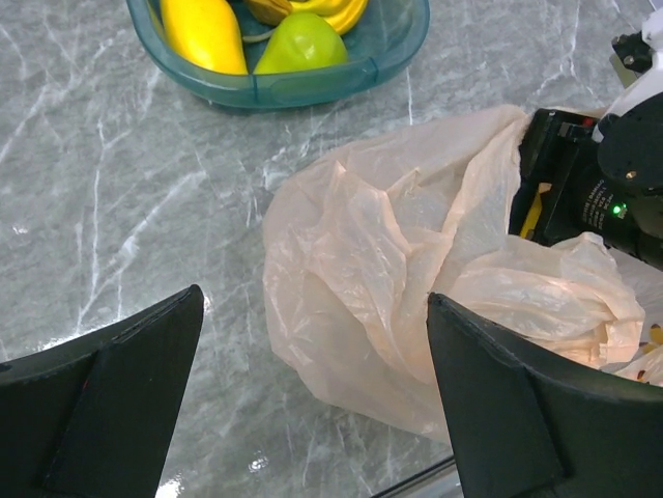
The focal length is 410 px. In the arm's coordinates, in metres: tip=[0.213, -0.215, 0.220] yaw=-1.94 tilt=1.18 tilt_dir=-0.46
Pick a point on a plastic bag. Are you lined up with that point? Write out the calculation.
Plastic bag: pixel (404, 248)
Spot straight below the gripper: (270, 340)
Gap right in the picture: about 0.059 m
Gap up in the picture: about 0.040 m
Picture right, in the arm's axes = (cos(yaw), sin(yaw)) = (cos(-1.94), sin(-1.94)) = (-0.361, -0.933)
Picture up, in the arm's axes = (-sin(yaw), cos(yaw)) = (0.933, -0.361)
Move = gap right * picture right + gap up * picture up = 0.059 * (-0.361, -0.933) + 0.040 * (0.933, -0.361) = (0.016, -0.069) m
Goal = tip + move = (0.213, -0.215) + (0.016, -0.069) = (0.229, -0.284) m
Distance to move = sqrt(0.016^2 + (-0.069)^2) = 0.071 m
Lined up (within 0.02 m)? 0.071 >= 0.02, so no
